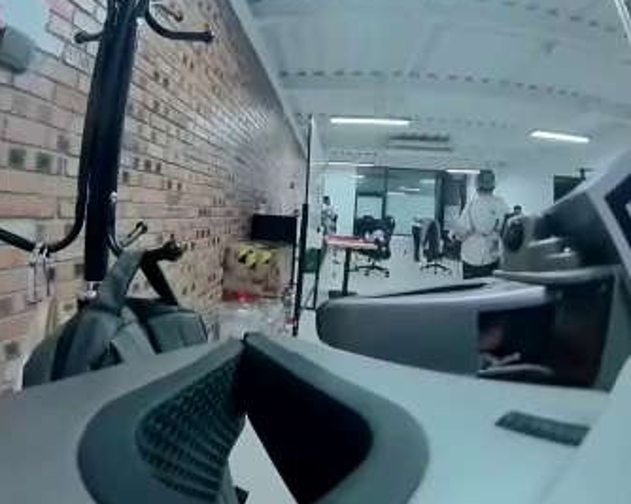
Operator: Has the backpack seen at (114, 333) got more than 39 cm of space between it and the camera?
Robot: nope
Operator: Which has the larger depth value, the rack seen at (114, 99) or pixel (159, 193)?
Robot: It's pixel (159, 193).
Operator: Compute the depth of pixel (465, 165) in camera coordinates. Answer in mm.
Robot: Pixel (465, 165) sits about 4139 mm away.
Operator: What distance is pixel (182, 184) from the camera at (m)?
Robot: I'd estimate 1.169 m.
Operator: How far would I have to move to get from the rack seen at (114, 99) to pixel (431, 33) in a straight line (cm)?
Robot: Looks like 316.7 cm.
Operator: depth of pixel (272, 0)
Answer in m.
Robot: It's roughly 1.784 m from the lens.
